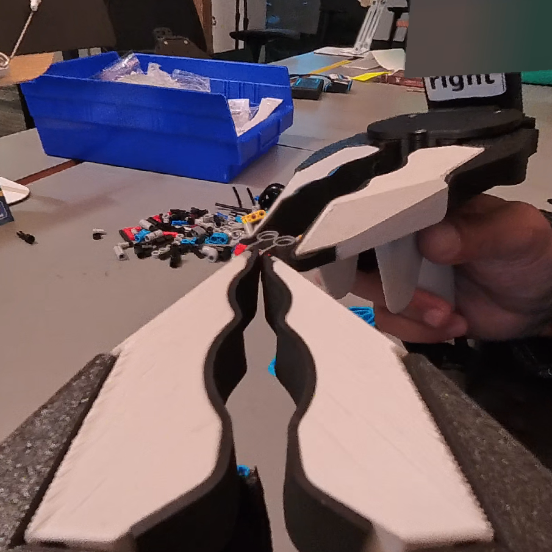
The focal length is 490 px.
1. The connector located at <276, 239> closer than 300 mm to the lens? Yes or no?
yes
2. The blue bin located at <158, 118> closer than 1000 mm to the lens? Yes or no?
yes
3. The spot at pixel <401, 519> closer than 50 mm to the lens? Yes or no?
no
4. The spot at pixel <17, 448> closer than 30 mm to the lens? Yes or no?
no
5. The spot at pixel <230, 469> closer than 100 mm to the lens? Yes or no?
yes
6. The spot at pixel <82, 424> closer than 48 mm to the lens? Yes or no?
no
